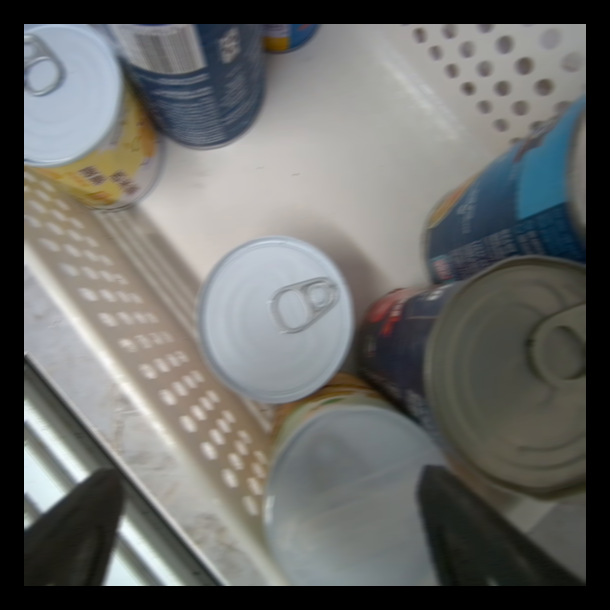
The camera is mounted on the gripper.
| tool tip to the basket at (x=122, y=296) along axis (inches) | 4 |
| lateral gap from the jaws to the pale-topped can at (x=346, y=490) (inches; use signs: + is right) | 1 |
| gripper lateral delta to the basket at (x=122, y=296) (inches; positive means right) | -3 |
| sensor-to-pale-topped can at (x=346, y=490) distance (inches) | 5 |
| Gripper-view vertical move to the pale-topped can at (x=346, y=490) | down |
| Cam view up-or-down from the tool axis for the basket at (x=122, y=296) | up |
